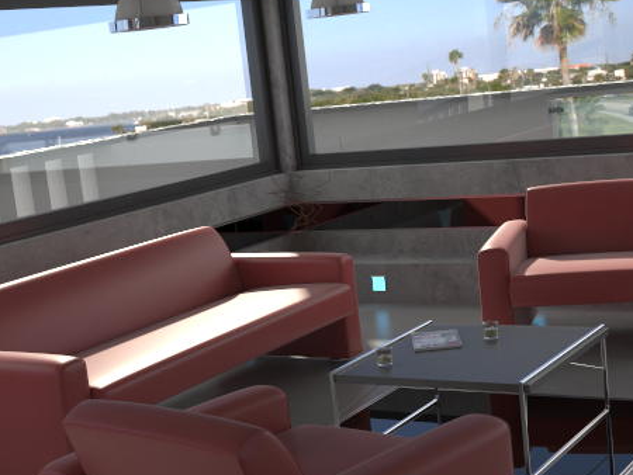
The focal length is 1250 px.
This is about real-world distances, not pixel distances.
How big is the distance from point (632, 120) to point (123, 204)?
351 centimetres

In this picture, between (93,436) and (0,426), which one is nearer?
(93,436)

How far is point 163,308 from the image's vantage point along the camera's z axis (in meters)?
7.16

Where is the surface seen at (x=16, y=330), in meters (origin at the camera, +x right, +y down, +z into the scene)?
(-1.51, 0.47, 6.23)

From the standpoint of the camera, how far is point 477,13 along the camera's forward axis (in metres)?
9.06

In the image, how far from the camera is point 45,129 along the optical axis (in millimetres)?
7850

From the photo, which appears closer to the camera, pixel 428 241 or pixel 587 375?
pixel 587 375

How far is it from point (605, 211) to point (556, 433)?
7.35 feet

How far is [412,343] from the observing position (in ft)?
20.1

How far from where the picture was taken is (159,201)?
8670mm

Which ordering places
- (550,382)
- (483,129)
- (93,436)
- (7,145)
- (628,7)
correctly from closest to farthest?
(93,436) < (550,382) < (7,145) < (628,7) < (483,129)

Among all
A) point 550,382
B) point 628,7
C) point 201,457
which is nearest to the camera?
point 201,457

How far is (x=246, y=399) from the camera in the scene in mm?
4520

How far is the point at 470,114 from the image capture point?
922 centimetres

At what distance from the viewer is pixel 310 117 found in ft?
32.7

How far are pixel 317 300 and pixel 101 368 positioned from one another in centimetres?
159

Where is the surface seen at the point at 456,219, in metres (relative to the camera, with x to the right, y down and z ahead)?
(1.03, -0.13, 9.23)

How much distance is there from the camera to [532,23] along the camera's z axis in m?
8.86

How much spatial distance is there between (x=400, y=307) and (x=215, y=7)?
2.63 m

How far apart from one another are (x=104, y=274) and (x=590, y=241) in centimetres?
297

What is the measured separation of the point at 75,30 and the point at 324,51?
234cm

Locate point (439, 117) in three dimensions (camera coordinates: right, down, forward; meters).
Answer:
(0.92, -0.89, 9.36)
